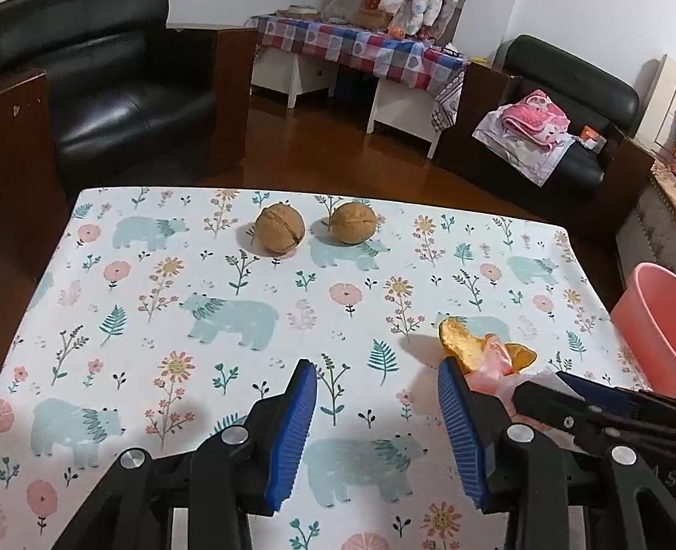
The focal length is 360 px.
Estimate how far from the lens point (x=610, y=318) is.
~26.4 cm.
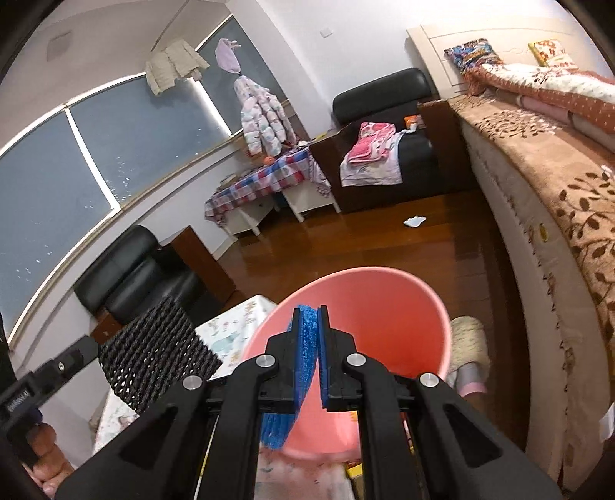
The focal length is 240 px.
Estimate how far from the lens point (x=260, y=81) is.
~184.4 cm.
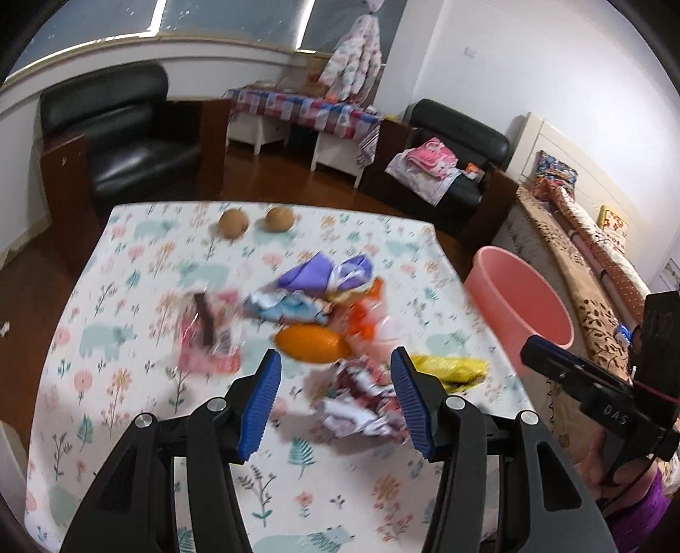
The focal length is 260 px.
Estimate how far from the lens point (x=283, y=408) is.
~18.1 cm.
